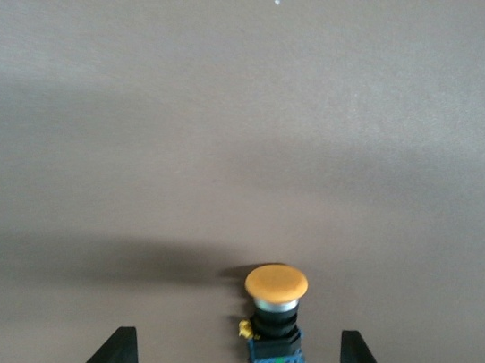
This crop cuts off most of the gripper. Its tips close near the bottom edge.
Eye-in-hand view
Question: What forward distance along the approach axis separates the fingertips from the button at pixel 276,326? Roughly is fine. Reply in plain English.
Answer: 5 centimeters or so.

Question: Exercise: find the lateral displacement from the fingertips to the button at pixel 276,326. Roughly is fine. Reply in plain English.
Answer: Best guess: 2 centimeters to the right.

